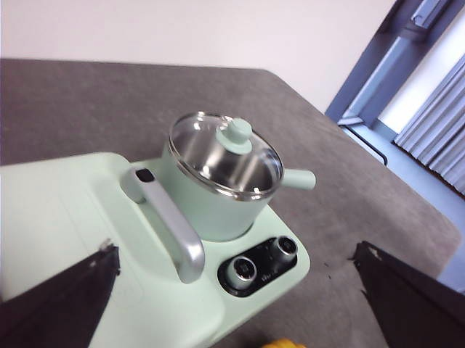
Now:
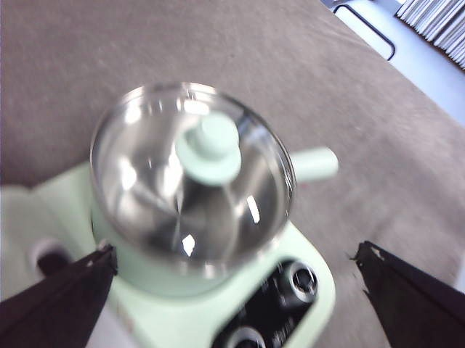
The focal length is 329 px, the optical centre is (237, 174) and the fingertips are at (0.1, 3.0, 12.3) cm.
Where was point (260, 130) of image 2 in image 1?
[264, 144]
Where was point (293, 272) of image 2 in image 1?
[280, 239]
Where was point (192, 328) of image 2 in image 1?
[209, 253]
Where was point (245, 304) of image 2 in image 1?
[245, 251]
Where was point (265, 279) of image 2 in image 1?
[260, 243]
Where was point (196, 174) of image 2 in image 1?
[226, 147]
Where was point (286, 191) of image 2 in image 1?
[277, 173]
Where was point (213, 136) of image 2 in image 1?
[239, 126]
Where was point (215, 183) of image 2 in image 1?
[237, 152]
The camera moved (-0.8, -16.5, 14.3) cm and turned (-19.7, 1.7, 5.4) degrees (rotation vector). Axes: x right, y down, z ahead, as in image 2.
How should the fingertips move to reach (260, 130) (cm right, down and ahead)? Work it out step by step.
In image 1: (264, 144)
Lens distortion: small
Without the rotation = (264, 144) rotated by (19.7, -1.7, -5.4) degrees = (247, 19)
Shift in y = 19 − 130 = -111 px
Pixels from centre = 19 − 174 = -155 px
Depth = (focal length × move down − pixels from centre × move ahead) ÷ shift = (329 × (-16.5) − (-155) × 14.3) ÷ (-111) = (-5428.5 − (-2216.5)) ÷ (-111) = -3212 ÷ (-111) = 28.9 cm
Right of the camera = (x − centre x) × depth ÷ focal length = (260 − 237) × 28.9 ÷ 329 = 2.0 cm
Down from the camera = (y − centre y) × depth ÷ focal length = (130 − 174) × 28.9 ÷ 329 = -3.9 cm
From the fingertips = (right, down, depth) − fingertips = (2.0, -3.9, 28.9) − (0.1, 3.0, 12.3) = (1.9, -6.9, 16.6) cm
Between the fingers? no
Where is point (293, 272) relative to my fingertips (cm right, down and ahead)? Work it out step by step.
In image 1: (280, 239)
Lens distortion: small
Without the rotation = (280, 239) rotated by (19.7, -1.7, -5.4) degrees = (270, 121)
Shift in y = 121 − 272 = -151 px
Pixels from centre = 121 − 174 = -53 px
Depth = (focal length × move down − pixels from centre × move ahead) ÷ shift = (329 × (-16.5) − (-53) × 14.3) ÷ (-151) = (-5428.5 − (-757.9)) ÷ (-151) = -4670.6 ÷ (-151) = 30.9 cm
Right of the camera = (x − centre x) × depth ÷ focal length = (293 − 237) × 30.9 ÷ 329 = 5.3 cm
Down from the camera = (y − centre y) × depth ÷ focal length = (272 − 174) × 30.9 ÷ 329 = 9.2 cm
From the fingertips = (right, down, depth) − fingertips = (5.3, 9.2, 30.9) − (0.1, 3.0, 12.3) = (5.2, 6.2, 18.6) cm
Between the fingers? no
